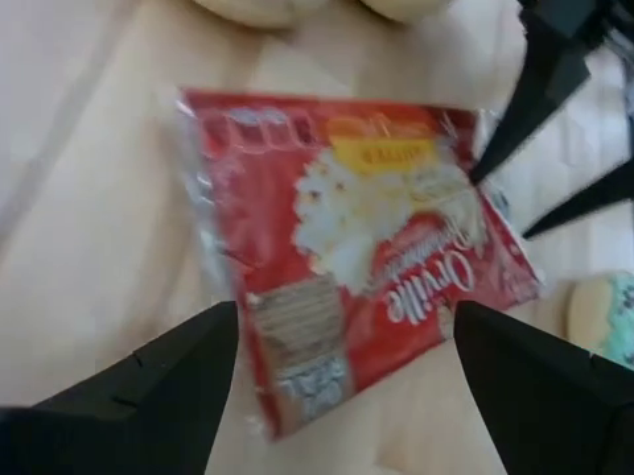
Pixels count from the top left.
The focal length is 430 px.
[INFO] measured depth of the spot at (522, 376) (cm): 7.9
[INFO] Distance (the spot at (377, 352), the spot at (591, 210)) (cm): 11.7
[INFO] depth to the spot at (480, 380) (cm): 9.4
